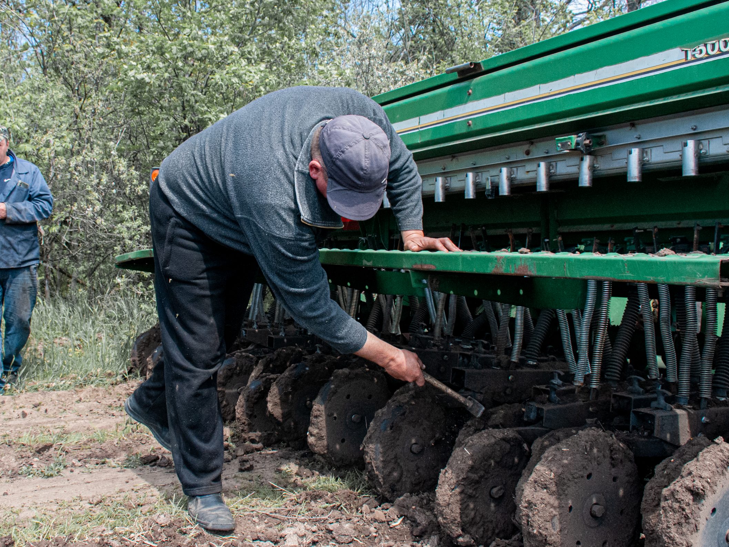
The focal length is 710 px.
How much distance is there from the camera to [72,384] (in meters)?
5.51

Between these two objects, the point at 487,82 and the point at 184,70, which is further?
the point at 184,70

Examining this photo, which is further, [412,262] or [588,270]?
[412,262]

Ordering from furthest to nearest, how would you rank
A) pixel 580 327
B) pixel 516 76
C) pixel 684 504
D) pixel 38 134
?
pixel 38 134 → pixel 516 76 → pixel 580 327 → pixel 684 504

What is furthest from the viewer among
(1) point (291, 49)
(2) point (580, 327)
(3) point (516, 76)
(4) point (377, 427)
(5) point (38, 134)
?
(1) point (291, 49)

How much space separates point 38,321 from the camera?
6429 mm

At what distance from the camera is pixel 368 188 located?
92.8 inches

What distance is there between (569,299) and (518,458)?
59 centimetres

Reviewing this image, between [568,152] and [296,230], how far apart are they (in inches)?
57.9

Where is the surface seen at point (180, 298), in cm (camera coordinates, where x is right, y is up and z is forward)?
(-72, -10, 276)

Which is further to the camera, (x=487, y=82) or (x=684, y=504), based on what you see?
(x=487, y=82)

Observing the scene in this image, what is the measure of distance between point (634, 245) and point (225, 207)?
1.81 m

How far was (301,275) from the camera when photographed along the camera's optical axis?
242cm

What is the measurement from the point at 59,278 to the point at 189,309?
5.87 meters

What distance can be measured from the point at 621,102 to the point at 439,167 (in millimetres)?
1293

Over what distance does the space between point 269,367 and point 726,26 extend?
2.69 m

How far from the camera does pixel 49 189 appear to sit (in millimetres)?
6430

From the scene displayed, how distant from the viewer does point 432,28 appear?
14439 mm

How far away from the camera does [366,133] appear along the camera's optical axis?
2.35 m

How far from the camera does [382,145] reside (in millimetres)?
2406

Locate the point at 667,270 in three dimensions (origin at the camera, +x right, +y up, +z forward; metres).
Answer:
(0.77, 0.01, 1.82)

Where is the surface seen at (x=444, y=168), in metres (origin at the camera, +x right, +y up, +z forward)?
(0.45, 0.60, 4.04)

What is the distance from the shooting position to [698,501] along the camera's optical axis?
1921 millimetres
